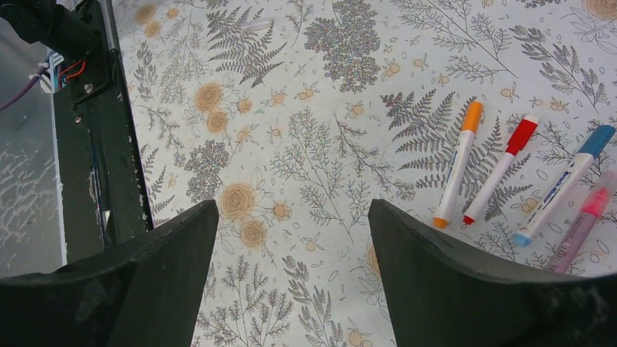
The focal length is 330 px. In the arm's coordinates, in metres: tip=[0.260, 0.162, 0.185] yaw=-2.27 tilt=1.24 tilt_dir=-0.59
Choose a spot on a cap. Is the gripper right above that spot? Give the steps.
Cap: pixel (475, 108)
Where the gripper would land: (353, 248)
Offset right in the image ≈ 0.123 m
Offset up in the image ≈ 0.121 m
Image right, in the arm's axes = (cos(yaw), sin(yaw)) = (cos(-2.27), sin(-2.27)) = (-0.644, -0.765)
Image up, in the arm's axes = (-sin(yaw), cos(yaw)) = (0.765, -0.644)
Move = offset right × image right + offset up × image up = 0.123 × (-0.644, -0.765) + 0.121 × (0.765, -0.644) = (0.013, -0.172) m
Goal = tip + move = (0.260, 0.162) + (0.013, -0.172) = (0.273, -0.010) m
Distance to move = √(0.013² + (-0.172)²) = 0.172 m
Lined up (within 0.02 m)? 0.172 ≥ 0.02, so no
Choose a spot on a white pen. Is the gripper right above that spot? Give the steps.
White pen: pixel (599, 137)
Where the gripper would land: (353, 248)
Offset right in the image ≈ 0.209 m
Offset up in the image ≈ 0.079 m
Image right, in the arm's axes = (cos(yaw), sin(yaw)) = (cos(-2.27), sin(-2.27)) = (-0.644, -0.765)
Image up, in the arm's axes = (-sin(yaw), cos(yaw)) = (0.765, -0.644)
Move = offset right × image right + offset up × image up = 0.209 × (-0.644, -0.765) + 0.079 × (0.765, -0.644) = (-0.074, -0.211) m
Goal = tip + move = (0.260, 0.162) + (-0.074, -0.211) = (0.186, -0.049) m
Distance to move = √((-0.074)² + (-0.211)²) = 0.224 m
Lined up (within 0.02 m)? 0.224 ≥ 0.02, so no
